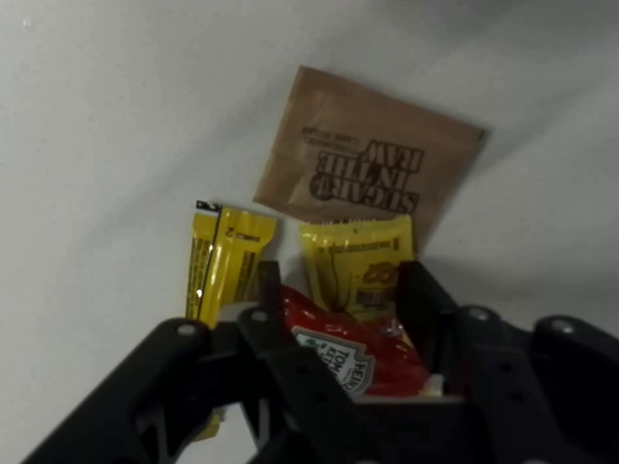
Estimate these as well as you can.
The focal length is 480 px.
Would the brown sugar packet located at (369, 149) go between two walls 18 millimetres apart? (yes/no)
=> No
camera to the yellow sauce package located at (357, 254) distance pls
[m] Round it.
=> Roughly 0.17 metres
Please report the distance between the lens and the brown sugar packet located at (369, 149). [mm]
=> Roughly 162 millimetres
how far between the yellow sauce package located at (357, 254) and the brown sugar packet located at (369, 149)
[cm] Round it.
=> Roughly 4 centimetres
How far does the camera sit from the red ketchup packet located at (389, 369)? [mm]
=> Roughly 180 millimetres
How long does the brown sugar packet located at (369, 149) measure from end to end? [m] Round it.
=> Roughly 0.06 metres
